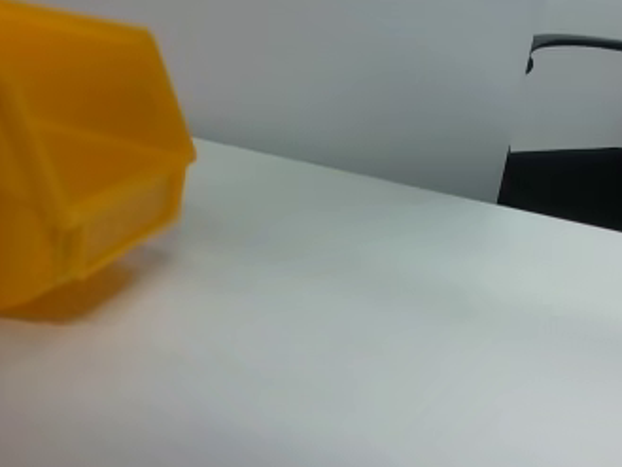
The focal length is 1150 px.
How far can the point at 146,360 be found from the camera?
50.1cm

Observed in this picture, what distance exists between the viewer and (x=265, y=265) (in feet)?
2.06

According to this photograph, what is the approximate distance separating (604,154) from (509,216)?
4.924 feet

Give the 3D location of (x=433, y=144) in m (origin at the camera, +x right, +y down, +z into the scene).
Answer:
(0.092, -0.067, 0.867)

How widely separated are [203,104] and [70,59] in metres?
0.29

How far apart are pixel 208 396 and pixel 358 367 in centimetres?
8.2

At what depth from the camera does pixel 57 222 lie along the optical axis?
1.567 feet

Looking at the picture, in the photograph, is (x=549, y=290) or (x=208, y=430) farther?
(x=549, y=290)

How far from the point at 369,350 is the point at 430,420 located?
0.212 ft

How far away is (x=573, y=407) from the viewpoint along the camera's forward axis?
0.53 meters

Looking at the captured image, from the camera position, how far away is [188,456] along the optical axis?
433 millimetres

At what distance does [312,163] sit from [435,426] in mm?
376

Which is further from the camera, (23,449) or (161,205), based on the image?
(161,205)

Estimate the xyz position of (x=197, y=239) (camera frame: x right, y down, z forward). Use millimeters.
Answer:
(-65, 3, 654)

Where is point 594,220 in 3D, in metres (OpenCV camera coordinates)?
(0.436, -0.021, 1.806)

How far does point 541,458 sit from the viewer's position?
47.8cm

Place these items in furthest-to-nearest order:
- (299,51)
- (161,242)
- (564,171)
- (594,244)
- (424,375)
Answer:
1. (564,171)
2. (299,51)
3. (594,244)
4. (161,242)
5. (424,375)

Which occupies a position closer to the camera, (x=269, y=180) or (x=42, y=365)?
(x=42, y=365)

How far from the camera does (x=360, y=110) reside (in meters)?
0.86

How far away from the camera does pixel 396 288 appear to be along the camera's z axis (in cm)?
63.0

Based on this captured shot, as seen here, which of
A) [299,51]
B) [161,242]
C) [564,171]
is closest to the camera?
[161,242]

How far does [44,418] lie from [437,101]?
489mm

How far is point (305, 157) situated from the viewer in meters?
0.88
